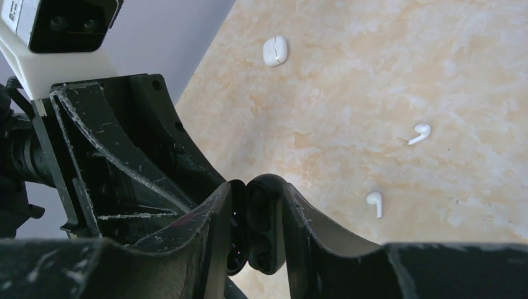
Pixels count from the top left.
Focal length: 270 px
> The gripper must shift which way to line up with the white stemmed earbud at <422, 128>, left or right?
right
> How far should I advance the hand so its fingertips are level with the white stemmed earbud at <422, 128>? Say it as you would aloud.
fifteen centimetres
